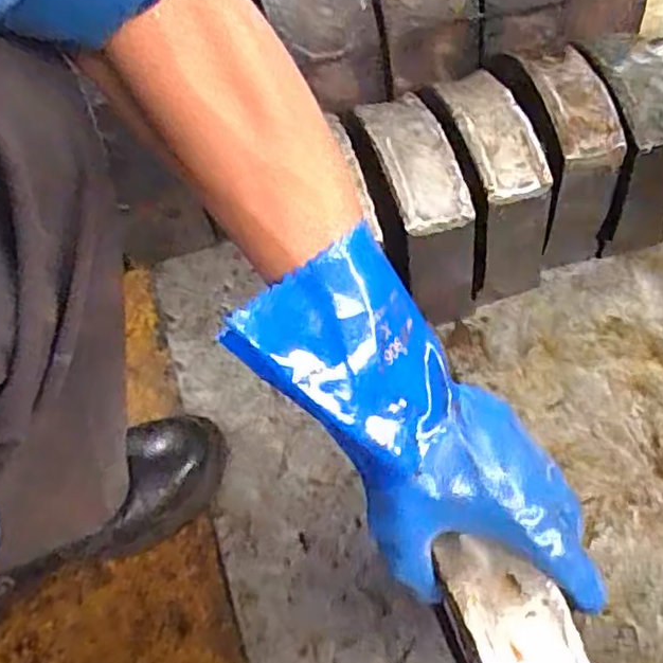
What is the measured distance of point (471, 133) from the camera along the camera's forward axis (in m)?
0.549

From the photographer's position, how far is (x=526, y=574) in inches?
14.20

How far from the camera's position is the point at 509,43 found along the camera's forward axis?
642 millimetres

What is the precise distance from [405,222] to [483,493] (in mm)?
246

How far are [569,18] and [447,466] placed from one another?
50.2 cm

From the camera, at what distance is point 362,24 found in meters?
0.587

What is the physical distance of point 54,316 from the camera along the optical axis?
0.376 m

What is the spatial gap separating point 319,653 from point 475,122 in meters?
0.448

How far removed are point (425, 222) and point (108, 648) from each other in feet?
1.383

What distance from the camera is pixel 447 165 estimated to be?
536 millimetres

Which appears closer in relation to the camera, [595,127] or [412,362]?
[412,362]

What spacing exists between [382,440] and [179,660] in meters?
0.323

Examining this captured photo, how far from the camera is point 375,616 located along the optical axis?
53.2 centimetres

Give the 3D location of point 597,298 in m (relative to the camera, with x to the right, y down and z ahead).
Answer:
(0.273, -0.034, 0.645)

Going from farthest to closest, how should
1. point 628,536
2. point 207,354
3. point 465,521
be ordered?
point 207,354 > point 628,536 > point 465,521

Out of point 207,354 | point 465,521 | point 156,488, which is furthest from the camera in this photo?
point 207,354

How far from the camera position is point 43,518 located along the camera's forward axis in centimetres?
51.1

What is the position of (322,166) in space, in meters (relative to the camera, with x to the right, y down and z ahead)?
(-0.002, -0.081, 0.331)

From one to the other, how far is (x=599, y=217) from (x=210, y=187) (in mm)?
438

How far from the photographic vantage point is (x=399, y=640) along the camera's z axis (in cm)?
51.9

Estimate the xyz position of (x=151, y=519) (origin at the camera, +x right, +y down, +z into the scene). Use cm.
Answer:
(-14.1, 15.3, 57.9)

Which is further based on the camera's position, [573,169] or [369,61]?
[369,61]

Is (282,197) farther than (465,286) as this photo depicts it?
No
